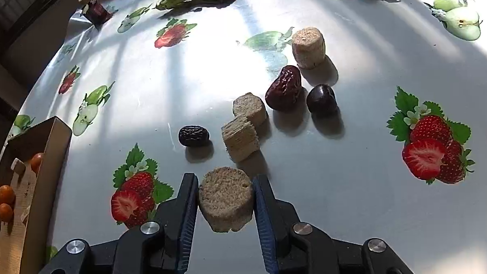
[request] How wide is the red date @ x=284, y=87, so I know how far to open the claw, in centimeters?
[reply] Approx. 2.6 cm
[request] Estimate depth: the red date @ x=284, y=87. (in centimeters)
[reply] Approx. 19.9 cm
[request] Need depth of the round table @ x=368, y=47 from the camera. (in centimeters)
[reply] Approx. 21.7 cm
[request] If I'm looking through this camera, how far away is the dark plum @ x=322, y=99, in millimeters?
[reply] Approx. 184 mm
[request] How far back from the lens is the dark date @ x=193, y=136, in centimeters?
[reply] Approx. 21.7 cm
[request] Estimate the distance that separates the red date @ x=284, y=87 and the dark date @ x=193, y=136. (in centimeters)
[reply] Approx. 8.9 cm
